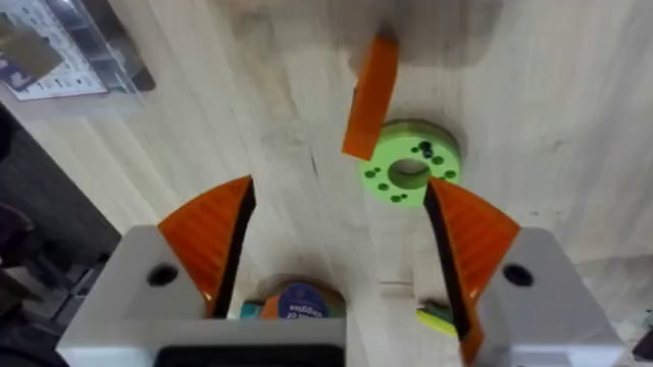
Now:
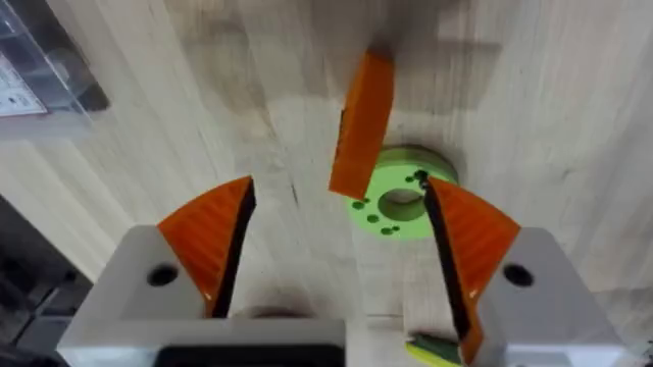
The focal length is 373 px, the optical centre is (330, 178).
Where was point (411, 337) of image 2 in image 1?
[422, 305]
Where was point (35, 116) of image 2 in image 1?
[97, 95]
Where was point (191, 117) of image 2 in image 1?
[224, 96]
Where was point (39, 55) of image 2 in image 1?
[102, 43]
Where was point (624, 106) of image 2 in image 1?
[607, 82]
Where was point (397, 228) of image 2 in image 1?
[405, 196]
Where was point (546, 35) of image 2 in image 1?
[532, 18]
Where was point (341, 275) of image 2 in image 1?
[355, 243]
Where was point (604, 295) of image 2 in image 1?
[600, 263]
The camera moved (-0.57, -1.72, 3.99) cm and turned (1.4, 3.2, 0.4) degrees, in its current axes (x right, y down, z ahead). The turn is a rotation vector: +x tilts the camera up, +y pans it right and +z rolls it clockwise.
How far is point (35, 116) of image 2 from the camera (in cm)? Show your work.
In image 1: (97, 95)
Lens distortion: small
Without the rotation = (97, 95) rotated by (-1.4, -3.2, -0.4) degrees = (68, 103)
Parallax in x = 68 − 35 = 33 px
Pixels from centre = 68 − 330 = -262 px
Depth = (focal length × move right − pixels from centre × move ahead) ÷ parallax = (373 × (-0.57) − (-262) × 3.99) ÷ 33 = (-212.61 − (-1045.38)) ÷ 33 = 832.77 ÷ 33 = 25.2 cm
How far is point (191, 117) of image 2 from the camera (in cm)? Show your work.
In image 1: (224, 96)
Lens distortion: small
Without the rotation = (224, 96) rotated by (-1.4, -3.2, -0.4) degrees = (201, 105)
Parallax in y = 105 − 117 = -12 px
Pixels from centre = 105 − 178 = -73 px
Depth = (focal length × move down − pixels from centre × move ahead) ÷ parallax = (373 × (-1.72) − (-73) × 3.99) ÷ (-12) = (-641.56 − (-291.27)) ÷ (-12) = -350.29 ÷ (-12) = 29.2 cm
